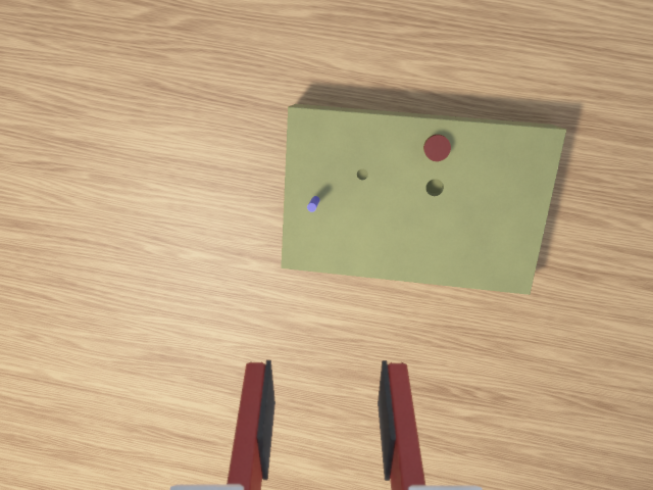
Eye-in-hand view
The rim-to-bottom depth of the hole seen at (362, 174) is 4 mm.
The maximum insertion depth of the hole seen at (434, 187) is 11 mm.
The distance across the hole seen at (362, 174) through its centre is 8 mm.
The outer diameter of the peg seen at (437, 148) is 18 mm.
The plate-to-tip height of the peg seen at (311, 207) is 22 mm.
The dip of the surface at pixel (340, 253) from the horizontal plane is 0°.
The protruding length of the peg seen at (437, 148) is 7 mm.
